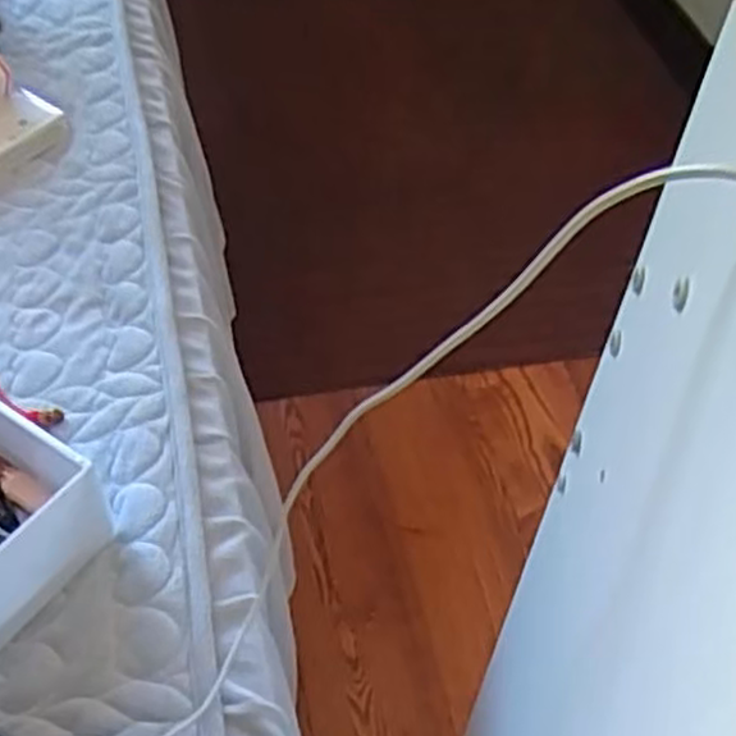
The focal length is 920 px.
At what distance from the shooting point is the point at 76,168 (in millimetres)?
769

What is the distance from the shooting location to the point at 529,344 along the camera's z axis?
124.8 cm

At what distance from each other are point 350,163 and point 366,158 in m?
0.03

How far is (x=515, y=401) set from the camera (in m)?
1.21

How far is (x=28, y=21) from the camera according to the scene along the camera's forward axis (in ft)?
3.02

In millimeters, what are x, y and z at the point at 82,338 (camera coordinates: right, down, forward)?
(-201, -18, 647)

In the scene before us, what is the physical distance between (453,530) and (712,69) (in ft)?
2.71

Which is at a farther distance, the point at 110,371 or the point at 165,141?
the point at 165,141

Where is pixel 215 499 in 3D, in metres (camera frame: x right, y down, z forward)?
(-0.095, 0.083, 0.559)

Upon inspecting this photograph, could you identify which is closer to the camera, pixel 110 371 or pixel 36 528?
pixel 36 528

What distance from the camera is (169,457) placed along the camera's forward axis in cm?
56.7

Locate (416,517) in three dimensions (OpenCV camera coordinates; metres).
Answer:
(0.056, 0.182, 1.086)

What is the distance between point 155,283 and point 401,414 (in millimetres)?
552

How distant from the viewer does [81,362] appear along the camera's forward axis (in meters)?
0.63

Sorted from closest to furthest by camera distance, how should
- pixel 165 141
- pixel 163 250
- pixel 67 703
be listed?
pixel 67 703 → pixel 163 250 → pixel 165 141

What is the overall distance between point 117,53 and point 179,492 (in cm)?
49.4

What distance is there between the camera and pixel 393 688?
954 millimetres

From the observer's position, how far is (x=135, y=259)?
2.252ft

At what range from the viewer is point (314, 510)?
107.9 cm

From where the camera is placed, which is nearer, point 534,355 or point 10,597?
point 10,597

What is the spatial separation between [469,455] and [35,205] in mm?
610

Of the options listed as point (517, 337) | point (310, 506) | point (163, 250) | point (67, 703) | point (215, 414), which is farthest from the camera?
point (517, 337)

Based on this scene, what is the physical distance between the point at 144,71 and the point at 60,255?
241 millimetres
